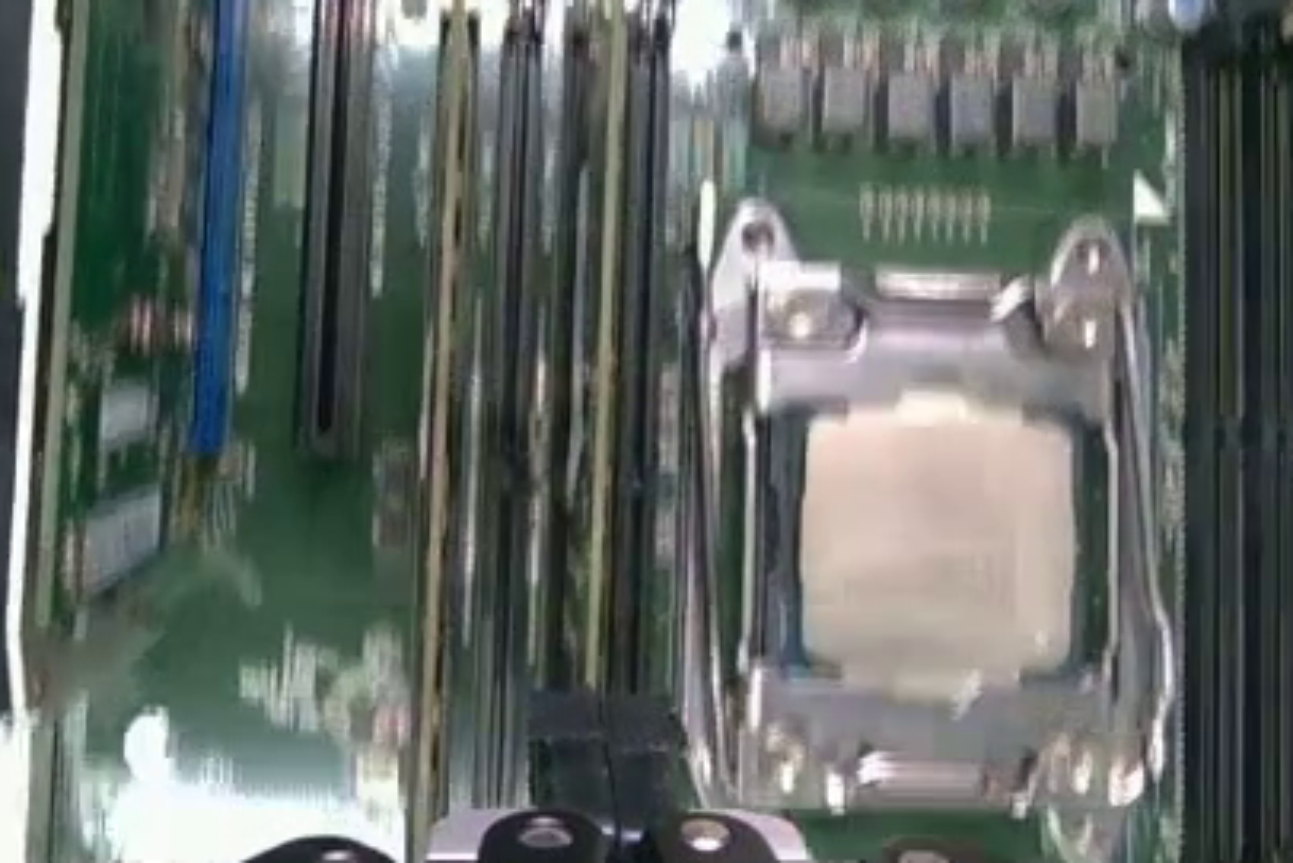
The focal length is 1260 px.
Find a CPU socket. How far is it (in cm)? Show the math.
Position in the image: (925, 501)
Opposite edges: (916, 804), (946, 273)
Apparent size = √((946 - 916)² + (804 - 273)²) = 532 px
True size ≈ 8.4 cm
Depth = focal length × true size / apparent size = 1260 × 8.4 / 532 = 19.9 cm
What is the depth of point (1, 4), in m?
0.133
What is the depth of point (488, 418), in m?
0.198
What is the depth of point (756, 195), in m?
0.205
